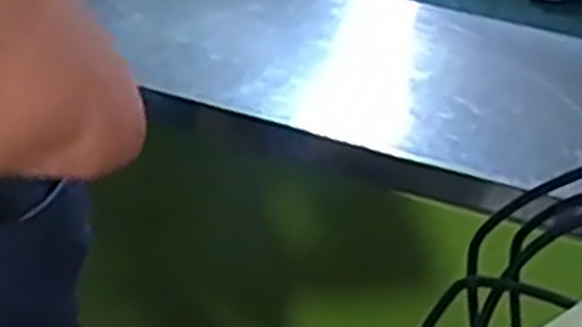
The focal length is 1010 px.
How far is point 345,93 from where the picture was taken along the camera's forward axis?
0.94 meters

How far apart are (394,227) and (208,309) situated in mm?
307

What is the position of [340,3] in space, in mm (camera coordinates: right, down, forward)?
(54, -173, 1095)

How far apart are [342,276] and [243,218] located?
125mm

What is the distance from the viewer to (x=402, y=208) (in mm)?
972

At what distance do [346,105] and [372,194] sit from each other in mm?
98

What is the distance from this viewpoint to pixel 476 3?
43.78 inches

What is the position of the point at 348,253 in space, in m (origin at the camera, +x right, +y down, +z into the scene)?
(0.060, 0.093, 1.052)

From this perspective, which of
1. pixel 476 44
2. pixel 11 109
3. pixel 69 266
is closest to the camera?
pixel 11 109

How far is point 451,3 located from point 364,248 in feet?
0.95

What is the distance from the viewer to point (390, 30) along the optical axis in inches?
41.37

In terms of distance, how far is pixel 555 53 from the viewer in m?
1.01

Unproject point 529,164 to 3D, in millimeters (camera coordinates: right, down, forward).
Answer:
(213, 1, 898)

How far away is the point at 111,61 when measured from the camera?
0.47 m

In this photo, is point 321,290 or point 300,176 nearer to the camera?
point 300,176

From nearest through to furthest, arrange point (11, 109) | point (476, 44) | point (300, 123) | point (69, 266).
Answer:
point (11, 109), point (69, 266), point (300, 123), point (476, 44)

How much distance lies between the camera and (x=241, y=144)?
96.9 centimetres

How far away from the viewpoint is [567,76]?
0.98 m

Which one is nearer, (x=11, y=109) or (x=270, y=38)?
(x=11, y=109)

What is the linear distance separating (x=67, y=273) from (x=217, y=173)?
31.0cm

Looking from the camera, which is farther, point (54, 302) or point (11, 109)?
point (54, 302)

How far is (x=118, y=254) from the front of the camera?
1.18 meters

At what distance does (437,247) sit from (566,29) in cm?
27.5
